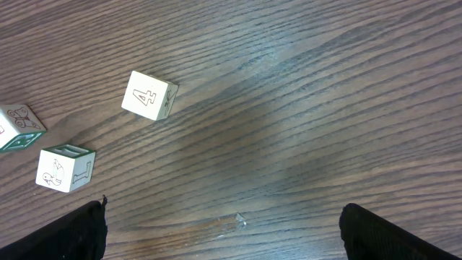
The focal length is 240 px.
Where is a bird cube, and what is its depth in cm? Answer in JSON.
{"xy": [66, 161], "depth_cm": 19.0}
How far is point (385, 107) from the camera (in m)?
0.19
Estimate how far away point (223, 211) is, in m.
0.22
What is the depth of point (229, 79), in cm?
20.1
